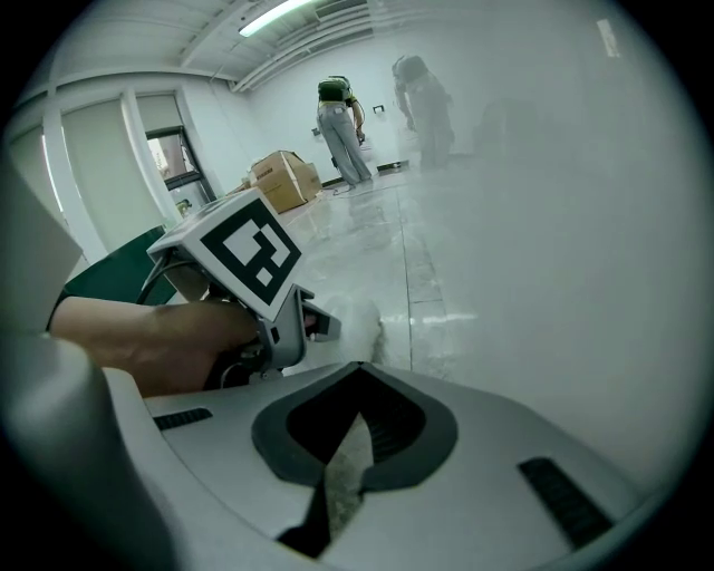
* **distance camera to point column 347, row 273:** 42 centimetres.
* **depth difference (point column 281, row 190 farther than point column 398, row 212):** 98 centimetres.
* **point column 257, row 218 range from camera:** 9 centimetres.
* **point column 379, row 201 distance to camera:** 91 centimetres.
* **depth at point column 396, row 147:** 235 centimetres.
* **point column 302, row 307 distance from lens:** 14 centimetres.
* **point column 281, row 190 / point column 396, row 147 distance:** 205 centimetres.
